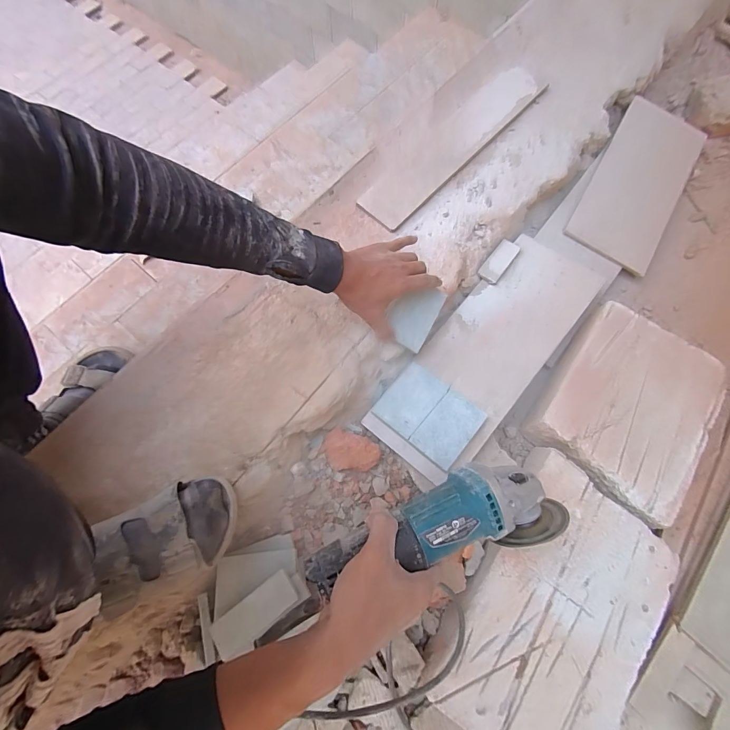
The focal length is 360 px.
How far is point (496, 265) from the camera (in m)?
0.597
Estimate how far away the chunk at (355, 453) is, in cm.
52.3
